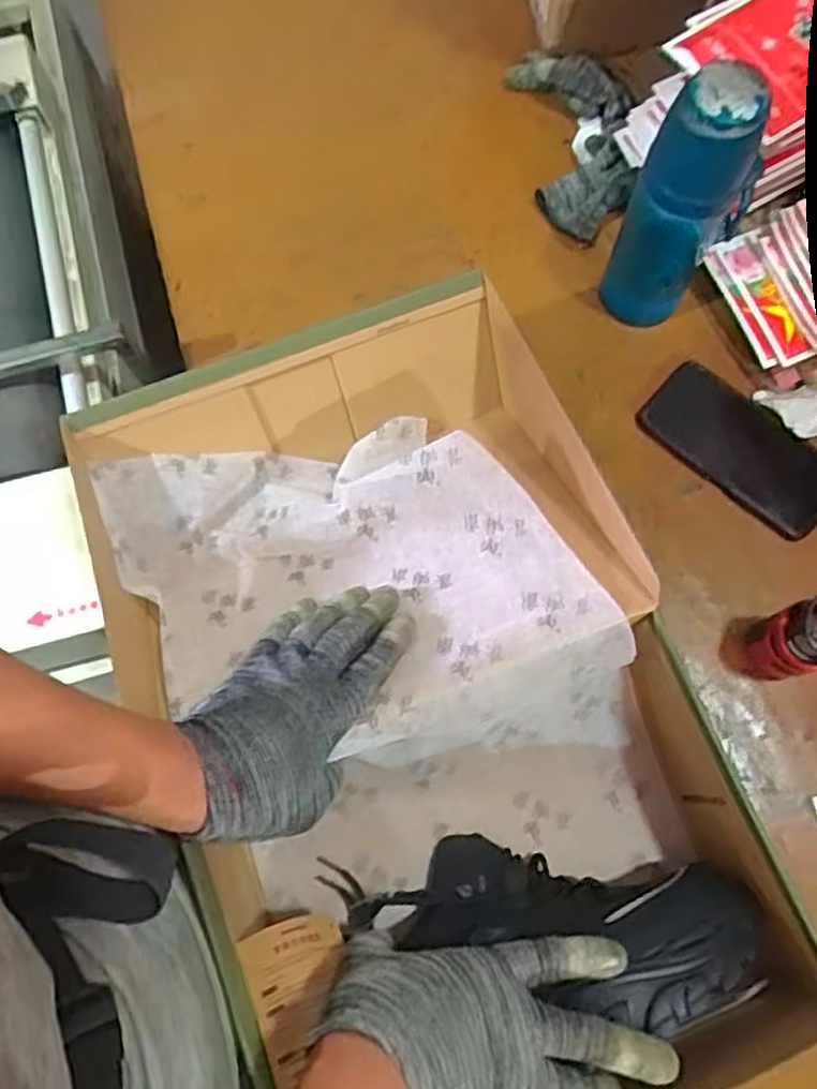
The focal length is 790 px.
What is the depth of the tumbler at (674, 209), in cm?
58.1
